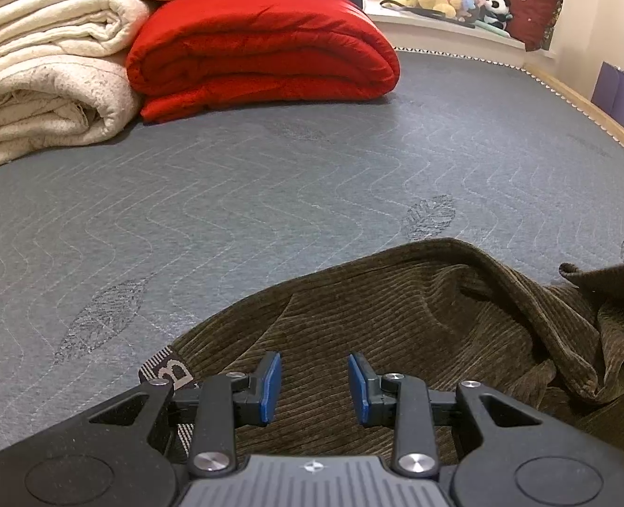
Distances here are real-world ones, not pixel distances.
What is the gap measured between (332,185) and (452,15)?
4.496 feet

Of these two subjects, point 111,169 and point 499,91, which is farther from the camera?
point 499,91

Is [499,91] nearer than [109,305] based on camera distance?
No

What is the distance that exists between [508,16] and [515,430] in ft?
6.282

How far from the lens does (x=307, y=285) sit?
1.159ft

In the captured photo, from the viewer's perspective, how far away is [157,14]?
59.7cm

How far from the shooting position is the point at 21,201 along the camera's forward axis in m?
0.511

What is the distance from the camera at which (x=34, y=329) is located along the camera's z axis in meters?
0.329

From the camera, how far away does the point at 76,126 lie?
0.616 metres

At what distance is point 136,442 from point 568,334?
39.2 cm

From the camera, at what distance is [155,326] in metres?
0.348

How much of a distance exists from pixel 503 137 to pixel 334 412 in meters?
0.743

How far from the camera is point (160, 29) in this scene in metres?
0.564

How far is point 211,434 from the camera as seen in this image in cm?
7.1

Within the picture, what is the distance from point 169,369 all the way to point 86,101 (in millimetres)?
598

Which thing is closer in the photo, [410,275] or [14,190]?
[410,275]

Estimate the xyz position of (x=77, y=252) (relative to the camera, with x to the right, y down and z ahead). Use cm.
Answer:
(-32.6, -0.8, 42.2)

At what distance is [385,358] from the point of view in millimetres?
307

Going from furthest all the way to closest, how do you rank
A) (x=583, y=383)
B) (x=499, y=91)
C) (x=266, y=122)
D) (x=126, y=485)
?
(x=499, y=91) > (x=266, y=122) > (x=583, y=383) > (x=126, y=485)

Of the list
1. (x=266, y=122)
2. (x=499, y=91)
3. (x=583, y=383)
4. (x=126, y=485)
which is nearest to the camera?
(x=126, y=485)

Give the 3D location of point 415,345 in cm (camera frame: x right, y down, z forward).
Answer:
(9.6, 8.4, 31.3)

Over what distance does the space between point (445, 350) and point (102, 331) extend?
1.175 ft

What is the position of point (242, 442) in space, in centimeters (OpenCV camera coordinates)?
(-5.4, 14.3, 24.4)
